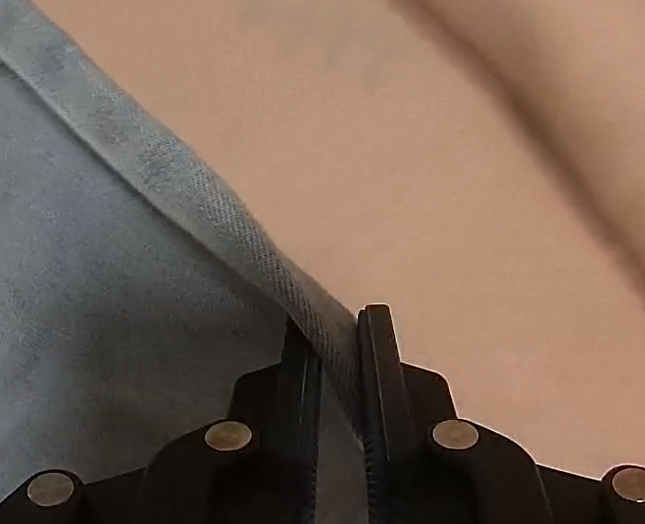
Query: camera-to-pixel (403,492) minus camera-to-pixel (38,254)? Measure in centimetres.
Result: -6.1 cm
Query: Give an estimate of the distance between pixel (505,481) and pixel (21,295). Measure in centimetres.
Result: 12.2 cm
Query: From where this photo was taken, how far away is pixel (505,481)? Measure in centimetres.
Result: 7.5 cm
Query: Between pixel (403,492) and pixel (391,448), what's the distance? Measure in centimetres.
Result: 0.9 cm
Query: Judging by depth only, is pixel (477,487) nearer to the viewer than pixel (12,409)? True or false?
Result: true
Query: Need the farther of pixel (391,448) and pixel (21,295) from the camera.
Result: pixel (21,295)
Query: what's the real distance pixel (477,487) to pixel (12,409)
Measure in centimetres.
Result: 11.0 cm
